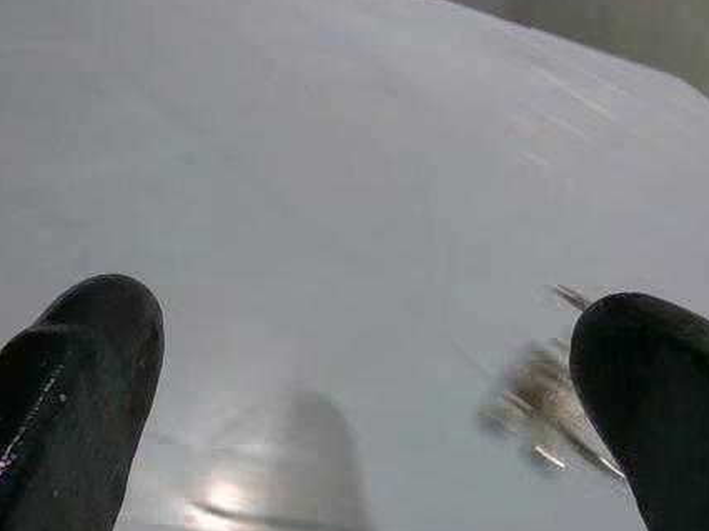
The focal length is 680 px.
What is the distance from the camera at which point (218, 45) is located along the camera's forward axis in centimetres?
39.9

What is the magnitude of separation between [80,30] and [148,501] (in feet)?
0.950

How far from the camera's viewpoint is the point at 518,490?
18.2 cm

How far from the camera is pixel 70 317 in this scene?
0.082 meters

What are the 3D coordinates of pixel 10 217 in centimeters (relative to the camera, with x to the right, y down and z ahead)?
(-10.5, -1.5, 20.3)

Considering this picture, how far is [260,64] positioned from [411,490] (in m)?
0.295

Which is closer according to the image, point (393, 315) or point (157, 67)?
point (393, 315)

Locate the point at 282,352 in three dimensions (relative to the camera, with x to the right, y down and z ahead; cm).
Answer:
(-2.1, 2.5, 19.4)

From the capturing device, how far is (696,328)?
0.082 meters

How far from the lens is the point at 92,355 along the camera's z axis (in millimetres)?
73

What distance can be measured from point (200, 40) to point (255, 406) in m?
0.288

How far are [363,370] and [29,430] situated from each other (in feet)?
0.470

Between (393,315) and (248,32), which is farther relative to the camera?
(248,32)

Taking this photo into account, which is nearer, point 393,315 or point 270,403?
point 270,403

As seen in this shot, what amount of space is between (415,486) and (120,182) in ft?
0.484

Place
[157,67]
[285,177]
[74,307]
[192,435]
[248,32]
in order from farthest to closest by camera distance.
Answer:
1. [248,32]
2. [157,67]
3. [285,177]
4. [192,435]
5. [74,307]

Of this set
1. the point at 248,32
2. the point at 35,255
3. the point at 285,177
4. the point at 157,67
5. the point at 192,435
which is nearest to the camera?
the point at 192,435

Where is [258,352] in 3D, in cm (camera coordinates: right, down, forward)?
(-2.7, 2.5, 19.1)

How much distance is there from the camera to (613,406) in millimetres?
95

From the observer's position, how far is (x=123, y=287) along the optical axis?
94mm

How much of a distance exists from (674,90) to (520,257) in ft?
1.924

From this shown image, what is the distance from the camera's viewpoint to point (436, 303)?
243mm

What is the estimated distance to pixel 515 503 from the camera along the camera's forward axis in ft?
0.581
